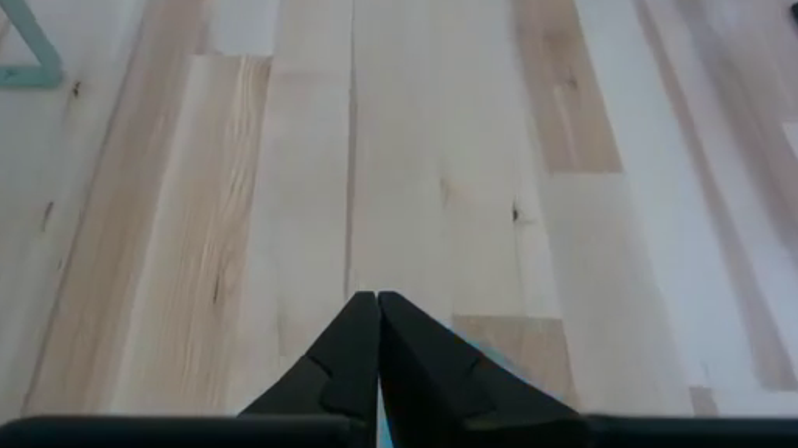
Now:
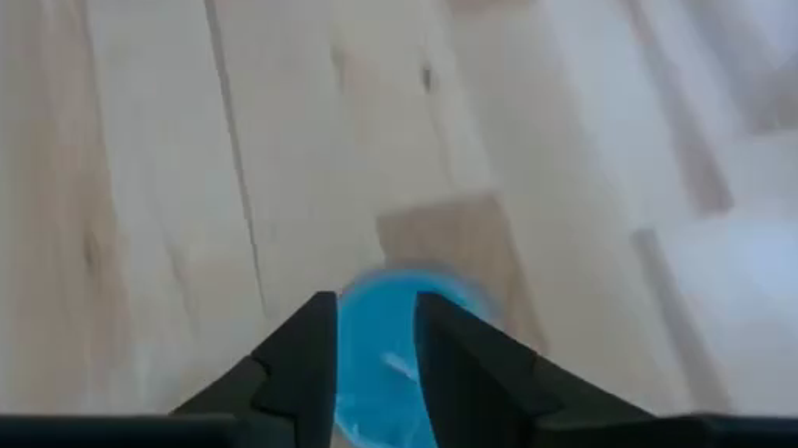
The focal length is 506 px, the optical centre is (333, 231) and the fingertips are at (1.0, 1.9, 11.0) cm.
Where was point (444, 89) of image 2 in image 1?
[529, 226]
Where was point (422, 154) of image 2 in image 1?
[501, 274]
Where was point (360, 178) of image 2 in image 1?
[444, 281]
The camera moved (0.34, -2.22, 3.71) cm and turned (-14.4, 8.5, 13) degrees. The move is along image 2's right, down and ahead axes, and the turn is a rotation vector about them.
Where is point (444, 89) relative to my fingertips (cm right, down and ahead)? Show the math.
In image 1: (529, 226)
Lens distortion: small
Corrected for the turn = (529, 226) rotated by (14.4, -8.5, -13) degrees = (433, 63)
Disparity in y = 63 - 89 = -26 px
Pixels from centre = 63 - 231 = -168 px
Depth = (focal length × move down - pixels from centre × move ahead) / disparity = (506 × (-2.22) - (-168) × 3.71) / (-26) = (-1123.32 - (-623.28)) / (-26) = -500.04 / (-26) = 19.2 cm
Right of the camera = (x - centre x) × depth / focal length = (444 - 333) × 19.2 / 506 = 4.2 cm
Down from the camera = (y - centre y) × depth / focal length = (89 - 231) × 19.2 / 506 = -5.4 cm
Offset = (right, down, depth) - fingertips = (4.2, -5.4, 19.2) - (1.0, 1.9, 11.0) = (3.2, -7.3, 8.2) cm
Would closing now pinch that exact spot? no
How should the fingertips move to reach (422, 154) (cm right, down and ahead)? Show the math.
In image 1: (501, 274)
Lens distortion: small
Corrected for the turn = (501, 274) rotated by (14.4, -8.5, -13) degrees = (414, 117)
Disparity in y = 117 - 154 = -37 px
Pixels from centre = 117 - 231 = -114 px
Depth = (focal length × move down - pixels from centre × move ahead) / disparity = (506 × (-2.22) - (-114) × 3.71) / (-37) = (-1123.32 - (-422.94)) / (-37) = -700.38 / (-37) = 18.9 cm
Right of the camera = (x - centre x) × depth / focal length = (422 - 333) × 18.9 / 506 = 3.3 cm
Down from the camera = (y - centre y) × depth / focal length = (154 - 231) × 18.9 / 506 = -2.9 cm
Offset = (right, down, depth) - fingertips = (3.3, -2.9, 18.9) - (1.0, 1.9, 11.0) = (2.3, -4.8, 7.9) cm
Would closing now pinch that exact spot? no
